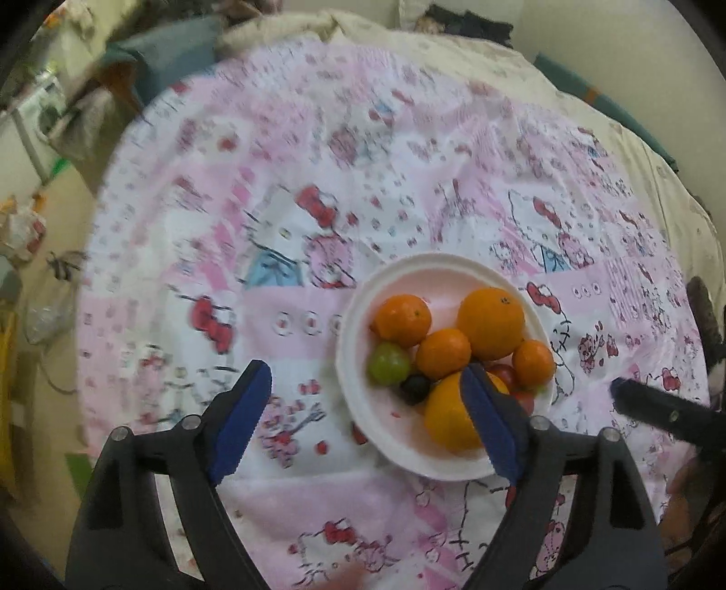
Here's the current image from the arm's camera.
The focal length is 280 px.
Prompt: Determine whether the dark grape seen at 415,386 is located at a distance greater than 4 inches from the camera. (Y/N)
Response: Y

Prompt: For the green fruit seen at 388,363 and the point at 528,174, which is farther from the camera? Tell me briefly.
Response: the point at 528,174

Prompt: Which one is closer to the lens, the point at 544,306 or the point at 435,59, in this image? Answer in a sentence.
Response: It looks like the point at 544,306 is nearer.

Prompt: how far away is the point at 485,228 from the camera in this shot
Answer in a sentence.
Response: That's 11.8 inches.

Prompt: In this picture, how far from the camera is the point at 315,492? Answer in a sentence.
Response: Its depth is about 6.1 inches.

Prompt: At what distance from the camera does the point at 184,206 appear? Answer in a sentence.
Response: That's 9.1 inches.

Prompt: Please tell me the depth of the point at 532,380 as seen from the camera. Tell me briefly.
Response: Roughly 7.5 inches from the viewpoint.

